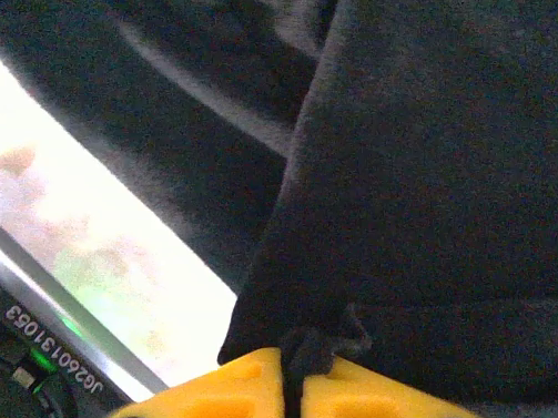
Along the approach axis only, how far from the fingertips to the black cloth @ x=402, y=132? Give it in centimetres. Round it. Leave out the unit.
4
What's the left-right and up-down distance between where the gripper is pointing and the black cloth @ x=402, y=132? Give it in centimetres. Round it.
3 to the right / 4 up
